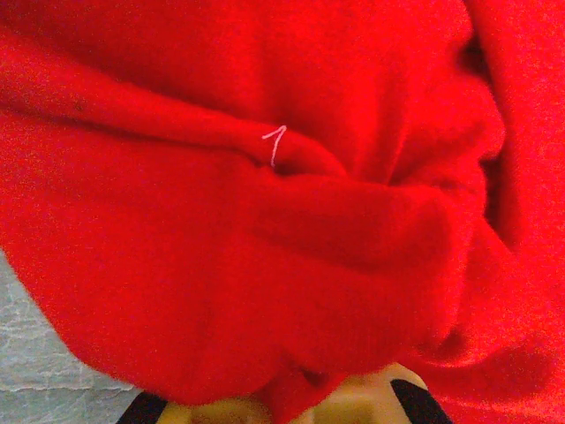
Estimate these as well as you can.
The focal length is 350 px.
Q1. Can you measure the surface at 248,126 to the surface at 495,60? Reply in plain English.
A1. The surface at 495,60 lies at a distance from the surface at 248,126 of about 80 mm.

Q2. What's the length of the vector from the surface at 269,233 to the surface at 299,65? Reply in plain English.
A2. Between the surface at 269,233 and the surface at 299,65, the distance is 44 mm.

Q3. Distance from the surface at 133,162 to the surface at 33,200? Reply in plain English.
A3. As the crow flies, the surface at 33,200 to the surface at 133,162 is 28 mm.

